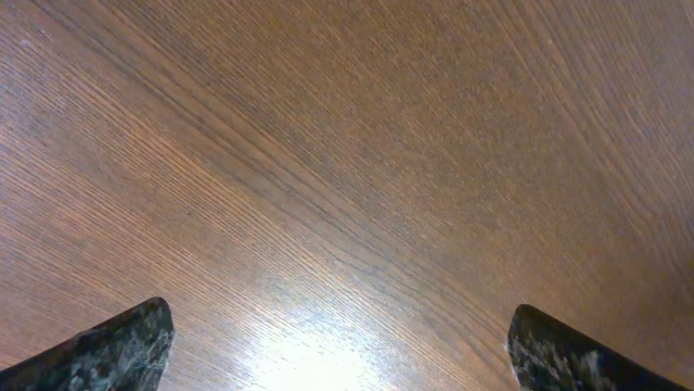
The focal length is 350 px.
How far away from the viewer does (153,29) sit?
0.171 metres

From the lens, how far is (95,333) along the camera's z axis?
70mm

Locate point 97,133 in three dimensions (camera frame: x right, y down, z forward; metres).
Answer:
(-0.129, -0.032, 0.179)

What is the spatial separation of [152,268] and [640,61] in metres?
0.343

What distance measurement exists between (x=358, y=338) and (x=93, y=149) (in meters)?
0.202

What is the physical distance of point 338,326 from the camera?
0.247 meters

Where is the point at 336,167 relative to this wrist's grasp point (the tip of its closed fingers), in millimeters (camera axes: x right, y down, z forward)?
(-6, -51, 117)

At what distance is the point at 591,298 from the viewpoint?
0.295 m

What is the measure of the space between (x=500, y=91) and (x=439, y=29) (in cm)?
5.6

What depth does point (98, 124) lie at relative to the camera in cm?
17.8

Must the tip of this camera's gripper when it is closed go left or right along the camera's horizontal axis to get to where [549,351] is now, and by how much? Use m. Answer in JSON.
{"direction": "right", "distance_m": 0.047}

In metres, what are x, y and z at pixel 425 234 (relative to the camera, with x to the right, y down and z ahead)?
(0.053, 0.026, 0.240)

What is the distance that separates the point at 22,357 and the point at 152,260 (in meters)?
0.095

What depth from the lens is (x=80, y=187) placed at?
18.4cm

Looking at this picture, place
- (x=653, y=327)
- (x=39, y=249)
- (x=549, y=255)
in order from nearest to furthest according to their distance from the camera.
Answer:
(x=39, y=249)
(x=549, y=255)
(x=653, y=327)

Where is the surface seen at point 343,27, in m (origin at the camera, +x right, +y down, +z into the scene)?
(-0.003, -0.091, 0.190)

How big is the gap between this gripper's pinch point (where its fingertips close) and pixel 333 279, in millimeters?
141

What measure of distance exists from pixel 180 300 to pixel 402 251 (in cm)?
14.5

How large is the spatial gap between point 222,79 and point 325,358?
0.197 metres

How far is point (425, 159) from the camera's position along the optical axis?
22.4 cm

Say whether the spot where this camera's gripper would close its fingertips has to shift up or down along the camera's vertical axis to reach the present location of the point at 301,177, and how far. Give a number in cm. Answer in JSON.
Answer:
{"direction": "up", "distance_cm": 4.5}

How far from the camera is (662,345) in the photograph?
337mm

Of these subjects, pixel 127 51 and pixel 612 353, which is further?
pixel 127 51

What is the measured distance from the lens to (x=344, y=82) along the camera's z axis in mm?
199

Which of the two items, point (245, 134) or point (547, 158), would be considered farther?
point (547, 158)

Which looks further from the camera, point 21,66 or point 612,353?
point 21,66

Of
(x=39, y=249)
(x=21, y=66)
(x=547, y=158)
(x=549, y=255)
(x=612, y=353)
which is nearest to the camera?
(x=612, y=353)
